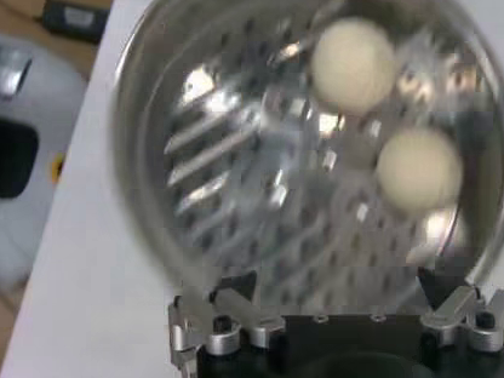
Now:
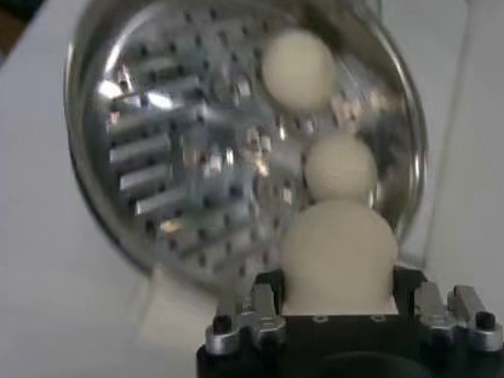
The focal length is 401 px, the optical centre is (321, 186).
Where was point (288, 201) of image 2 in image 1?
[361, 217]
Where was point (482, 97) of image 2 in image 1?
out of view
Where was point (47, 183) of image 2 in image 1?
hidden
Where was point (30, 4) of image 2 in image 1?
[100, 29]
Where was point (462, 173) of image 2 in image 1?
out of view
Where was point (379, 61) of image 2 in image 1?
[446, 33]
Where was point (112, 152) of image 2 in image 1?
[177, 201]
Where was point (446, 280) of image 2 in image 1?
out of view
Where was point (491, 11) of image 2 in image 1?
out of view
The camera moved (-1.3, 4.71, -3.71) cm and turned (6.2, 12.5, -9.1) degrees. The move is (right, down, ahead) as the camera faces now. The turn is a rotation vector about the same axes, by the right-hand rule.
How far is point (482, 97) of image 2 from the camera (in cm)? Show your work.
Same point in image 1: out of view, so can't triangulate
Depth by eye: about 69.4 cm
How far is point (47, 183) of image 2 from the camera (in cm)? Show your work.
Same point in image 1: hidden, so can't triangulate
Depth by eye: about 41.5 cm
